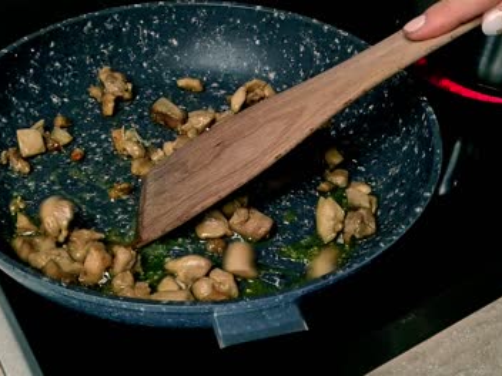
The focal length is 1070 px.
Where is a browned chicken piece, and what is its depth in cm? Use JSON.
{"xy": [188, 268], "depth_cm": 59.1}
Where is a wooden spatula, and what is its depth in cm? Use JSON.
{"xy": [267, 133], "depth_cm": 60.7}
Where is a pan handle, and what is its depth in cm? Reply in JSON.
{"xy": [257, 324], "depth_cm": 51.6}
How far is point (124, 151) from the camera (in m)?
0.678
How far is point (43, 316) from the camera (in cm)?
57.5
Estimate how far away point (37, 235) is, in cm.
61.8
